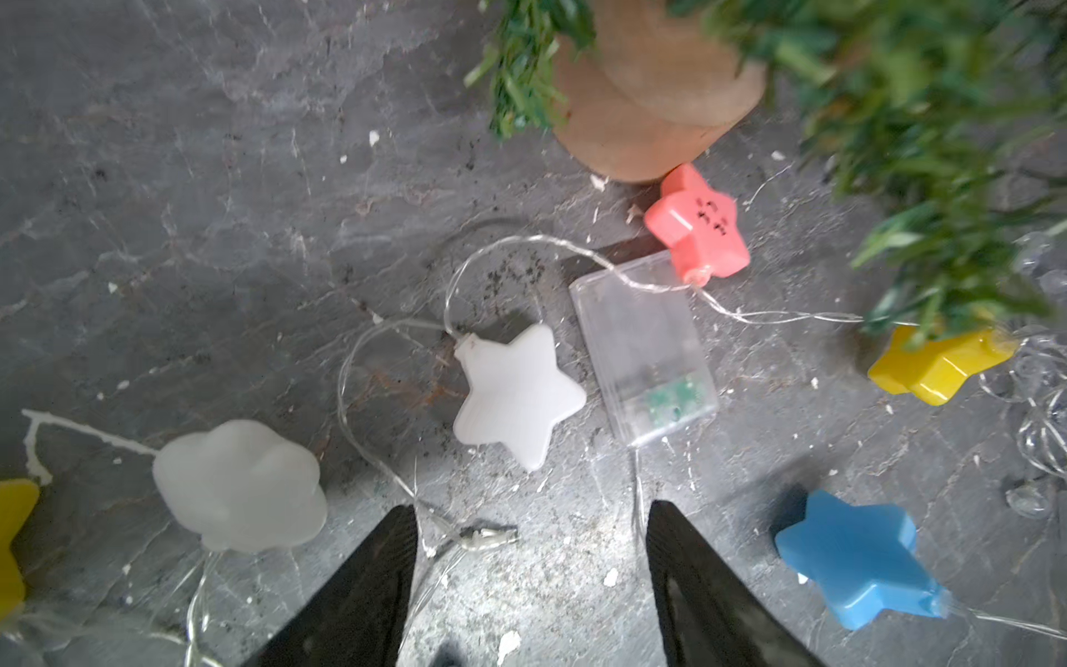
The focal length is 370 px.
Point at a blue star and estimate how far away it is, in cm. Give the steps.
Location: (850, 547)
Opposite edges: (825, 602), (913, 522)
Size in pixels = sqrt((913 - 825)^2 + (602 - 522)^2) = 119 px
Real size: about 5.2 cm
Depth = focal length * real size / size in pixels = 370 * 5.2 / 119 = 16.2 cm
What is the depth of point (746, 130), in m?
0.228
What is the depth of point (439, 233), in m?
0.174
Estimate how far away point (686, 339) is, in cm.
19.8
